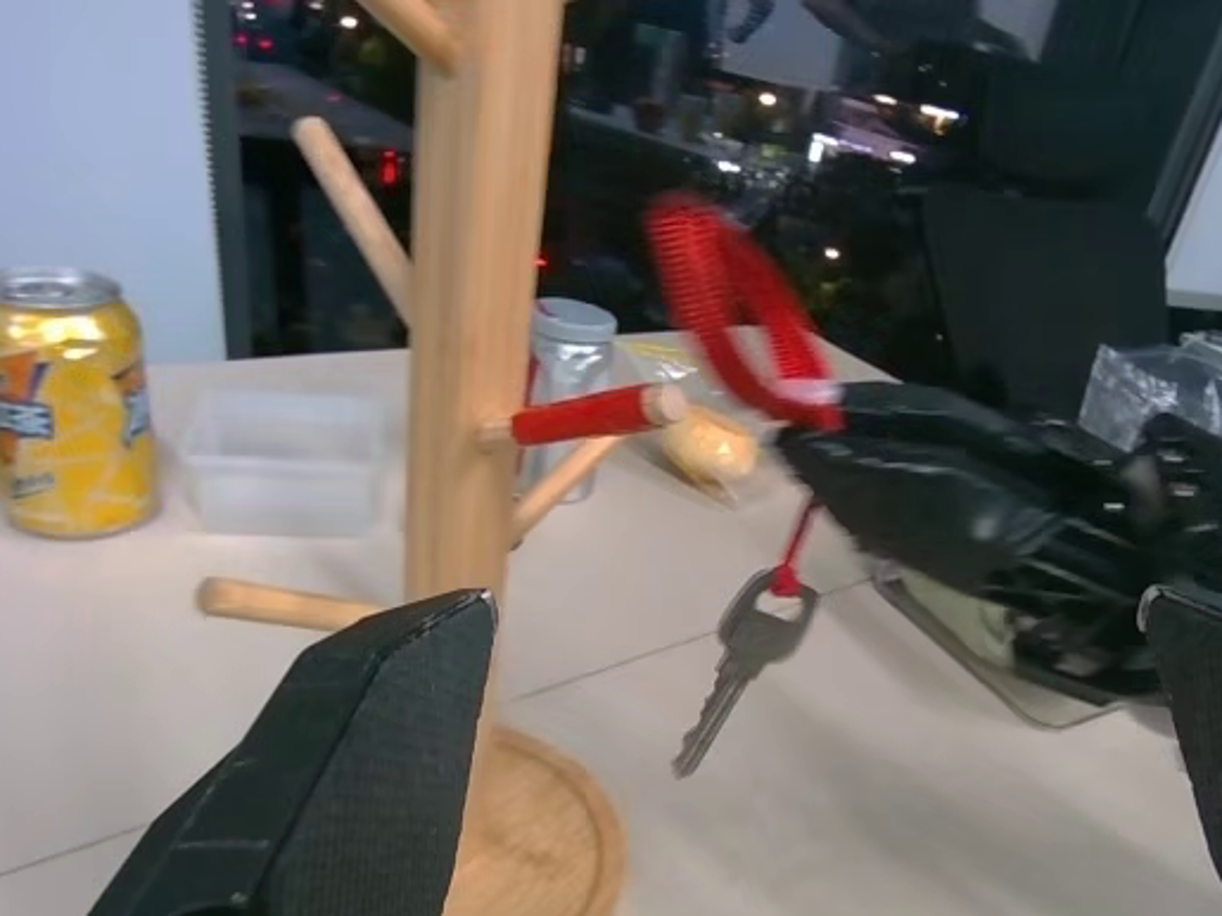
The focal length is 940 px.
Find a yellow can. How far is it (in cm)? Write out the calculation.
Position in the image: (60, 399)
Opposite edges: (45, 270), (84, 540)
Size in pixels = √((84 − 45)² + (540 − 270)²) = 273 px
True size ≈ 12.8 cm
Depth = focal length × true size / size in pixels = 940 × 12.8 / 273 = 44.1 cm
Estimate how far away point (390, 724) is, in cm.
7.5
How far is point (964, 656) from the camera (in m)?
0.521
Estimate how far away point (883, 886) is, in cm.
37.0
